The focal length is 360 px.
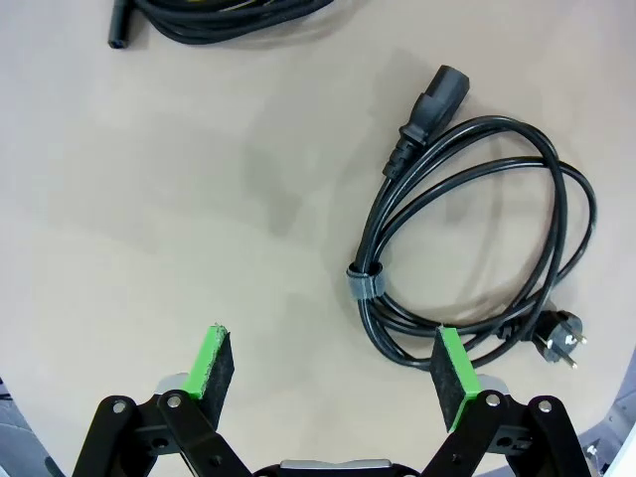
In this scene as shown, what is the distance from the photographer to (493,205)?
0.193m

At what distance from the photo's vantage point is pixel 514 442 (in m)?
0.085

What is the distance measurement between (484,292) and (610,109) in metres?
0.160

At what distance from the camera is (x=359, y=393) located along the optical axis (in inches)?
9.00

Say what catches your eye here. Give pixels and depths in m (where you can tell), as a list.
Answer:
- table (149, 198): 0.182 m
- coiled cable (424, 108)

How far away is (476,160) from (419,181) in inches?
1.65

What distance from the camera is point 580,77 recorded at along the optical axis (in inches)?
6.70

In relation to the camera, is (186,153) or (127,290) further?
(127,290)

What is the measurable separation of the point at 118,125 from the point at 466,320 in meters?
0.238

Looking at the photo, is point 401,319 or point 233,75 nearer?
point 233,75

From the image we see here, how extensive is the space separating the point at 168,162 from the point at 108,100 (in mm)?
52

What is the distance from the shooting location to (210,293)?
7.91 inches

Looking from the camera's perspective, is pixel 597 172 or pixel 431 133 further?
pixel 597 172

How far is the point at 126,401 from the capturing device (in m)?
0.087

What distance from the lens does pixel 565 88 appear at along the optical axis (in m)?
0.173

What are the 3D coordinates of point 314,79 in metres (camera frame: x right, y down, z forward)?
(-0.002, -0.084, 0.169)

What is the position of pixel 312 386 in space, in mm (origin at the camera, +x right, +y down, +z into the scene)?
(-4, 92, 225)

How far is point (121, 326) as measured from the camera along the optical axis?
205 millimetres
